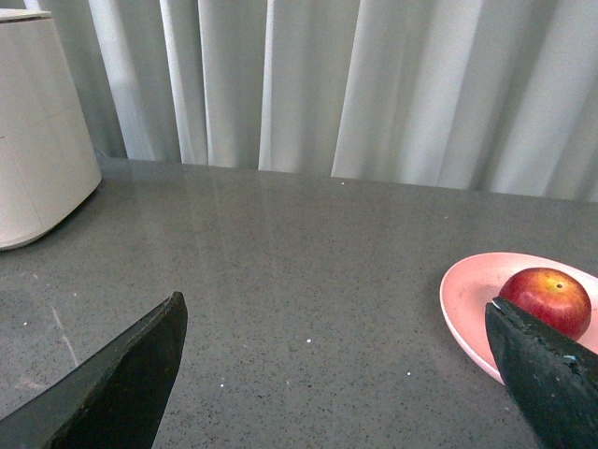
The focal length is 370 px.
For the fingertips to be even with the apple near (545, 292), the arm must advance 20 cm.
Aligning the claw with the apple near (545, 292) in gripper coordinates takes 23 cm right and 16 cm down.
